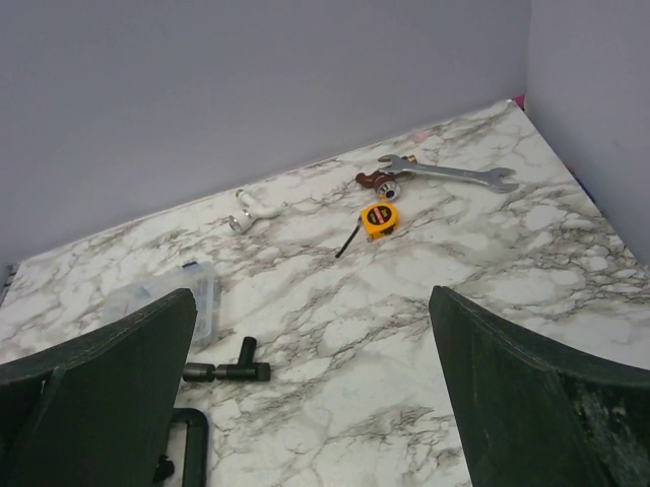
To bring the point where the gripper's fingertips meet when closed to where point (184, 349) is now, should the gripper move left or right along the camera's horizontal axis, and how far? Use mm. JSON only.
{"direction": "left", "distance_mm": 44}

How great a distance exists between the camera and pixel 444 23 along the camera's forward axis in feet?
2.044

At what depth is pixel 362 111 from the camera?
72.9cm

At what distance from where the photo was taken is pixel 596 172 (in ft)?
1.885

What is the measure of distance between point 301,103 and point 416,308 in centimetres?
40.6

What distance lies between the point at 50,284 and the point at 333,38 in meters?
0.741

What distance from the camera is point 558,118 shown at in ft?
2.120

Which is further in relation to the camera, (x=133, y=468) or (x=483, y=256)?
(x=483, y=256)

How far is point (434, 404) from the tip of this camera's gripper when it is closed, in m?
0.385

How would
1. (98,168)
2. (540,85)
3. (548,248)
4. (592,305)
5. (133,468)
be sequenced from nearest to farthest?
(133,468), (592,305), (548,248), (540,85), (98,168)

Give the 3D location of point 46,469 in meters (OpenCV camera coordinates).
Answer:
(-0.051, 0.040, 0.071)

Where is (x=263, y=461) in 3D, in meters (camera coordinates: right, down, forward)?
(-0.079, 0.266, 0.487)

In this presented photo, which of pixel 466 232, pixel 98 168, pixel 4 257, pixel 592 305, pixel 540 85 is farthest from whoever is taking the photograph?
pixel 4 257

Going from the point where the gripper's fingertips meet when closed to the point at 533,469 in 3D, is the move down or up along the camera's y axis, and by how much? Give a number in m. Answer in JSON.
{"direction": "down", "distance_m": 0.024}

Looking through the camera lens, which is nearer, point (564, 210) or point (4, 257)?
point (564, 210)

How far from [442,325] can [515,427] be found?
52 mm

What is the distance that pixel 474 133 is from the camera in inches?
28.13

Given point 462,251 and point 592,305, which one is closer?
point 592,305

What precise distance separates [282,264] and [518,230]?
366 mm

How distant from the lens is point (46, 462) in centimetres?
7.0

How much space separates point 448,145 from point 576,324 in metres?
0.374

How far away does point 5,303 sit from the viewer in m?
0.828

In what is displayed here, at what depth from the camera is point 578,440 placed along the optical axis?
0.204ft

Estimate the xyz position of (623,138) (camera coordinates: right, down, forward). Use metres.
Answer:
(0.373, -0.136, 0.498)

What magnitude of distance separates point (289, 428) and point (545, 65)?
67.1 centimetres

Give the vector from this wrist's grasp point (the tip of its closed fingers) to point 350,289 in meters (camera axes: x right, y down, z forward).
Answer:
(0.041, 0.046, 0.447)

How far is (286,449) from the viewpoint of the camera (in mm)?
487
